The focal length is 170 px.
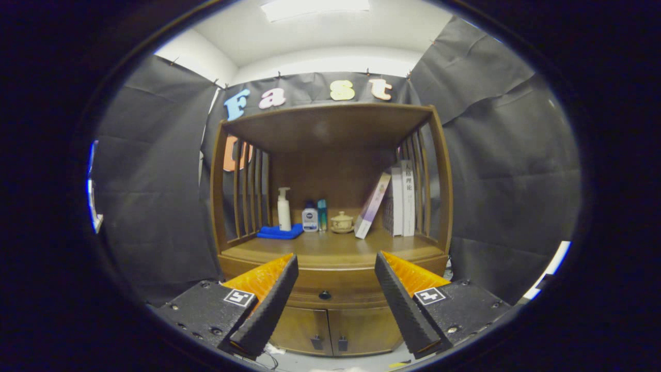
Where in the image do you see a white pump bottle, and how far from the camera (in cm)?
(283, 208), 58.2 cm

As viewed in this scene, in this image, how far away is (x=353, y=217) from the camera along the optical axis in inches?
25.25

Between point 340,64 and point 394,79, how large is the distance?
1.899ft

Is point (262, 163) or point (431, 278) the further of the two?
point (262, 163)

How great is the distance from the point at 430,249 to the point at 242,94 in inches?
69.31

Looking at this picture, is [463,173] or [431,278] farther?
[463,173]

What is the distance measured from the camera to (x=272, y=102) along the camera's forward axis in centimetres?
111.1

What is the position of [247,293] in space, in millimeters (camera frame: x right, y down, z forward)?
(-49, 66, 64)

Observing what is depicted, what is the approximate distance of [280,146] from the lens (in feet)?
1.91

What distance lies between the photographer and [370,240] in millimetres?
468

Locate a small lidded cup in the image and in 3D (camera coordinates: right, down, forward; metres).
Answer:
(342, 222), at (0.025, 0.136, 0.566)

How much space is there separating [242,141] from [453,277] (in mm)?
1304

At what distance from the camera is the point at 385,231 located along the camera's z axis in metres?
0.56

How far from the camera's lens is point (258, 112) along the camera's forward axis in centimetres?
109.4

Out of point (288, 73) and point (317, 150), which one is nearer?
point (317, 150)

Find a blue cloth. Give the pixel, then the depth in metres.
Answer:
[279,234], 0.510 metres

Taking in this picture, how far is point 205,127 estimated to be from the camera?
1.01m

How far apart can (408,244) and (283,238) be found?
14.83 inches

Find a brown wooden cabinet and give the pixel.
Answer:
(335, 258)

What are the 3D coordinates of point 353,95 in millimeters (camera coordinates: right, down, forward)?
(153, -874, 1155)

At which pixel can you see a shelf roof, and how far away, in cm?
[330, 124], 42.0 cm

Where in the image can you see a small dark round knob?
(325, 295)

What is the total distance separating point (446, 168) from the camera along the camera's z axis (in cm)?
29.0
